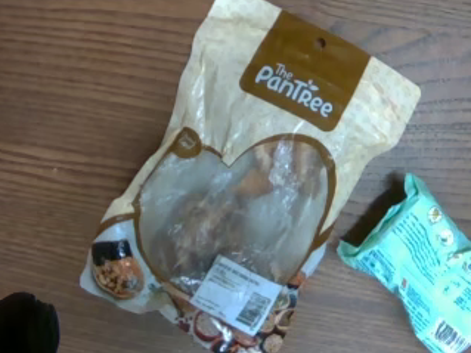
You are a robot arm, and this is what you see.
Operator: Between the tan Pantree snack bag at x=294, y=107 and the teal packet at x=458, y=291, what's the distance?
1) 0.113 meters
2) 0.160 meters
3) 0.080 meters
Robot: 2)
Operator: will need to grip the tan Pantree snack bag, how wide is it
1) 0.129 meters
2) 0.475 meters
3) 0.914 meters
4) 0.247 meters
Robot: 1)
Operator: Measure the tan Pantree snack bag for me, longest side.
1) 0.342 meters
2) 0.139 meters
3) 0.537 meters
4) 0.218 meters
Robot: 4)
